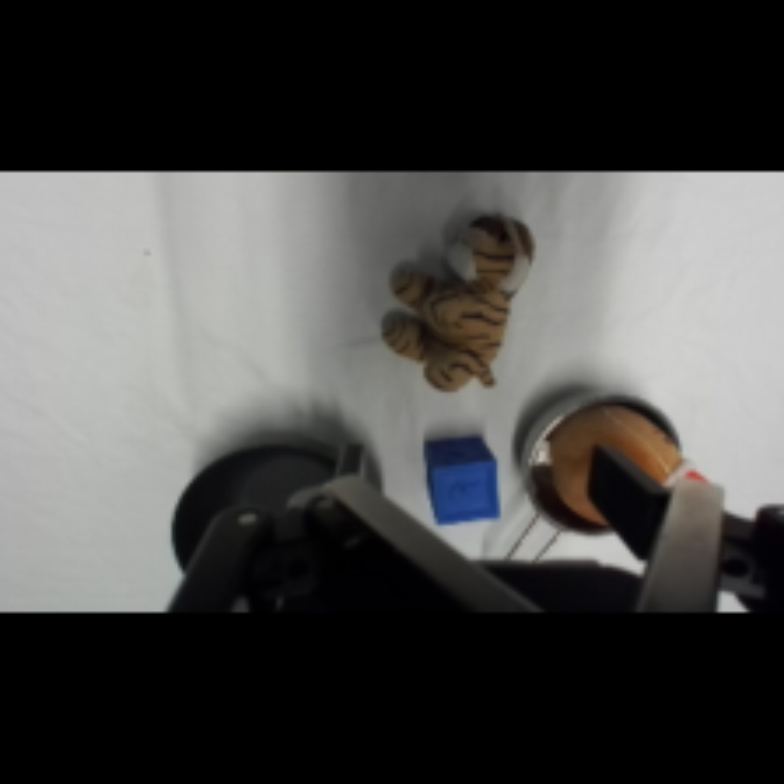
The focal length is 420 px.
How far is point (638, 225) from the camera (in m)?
0.352
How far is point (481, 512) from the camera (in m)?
0.372
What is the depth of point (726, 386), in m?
0.402
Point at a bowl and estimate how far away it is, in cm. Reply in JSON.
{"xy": [253, 491], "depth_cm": 40.4}
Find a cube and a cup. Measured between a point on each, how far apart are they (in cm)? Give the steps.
Cube: at (460, 477), depth ≈ 35.9 cm
Cup: at (572, 456), depth ≈ 35.7 cm
Difference in the image plane ≈ 9.6 cm
Depth difference = 35.9 - 35.7 = 0.2 cm
Distance = √(difference in the image plane² + depth difference²) = √(9.6² + 0.2²) = 9.6 cm
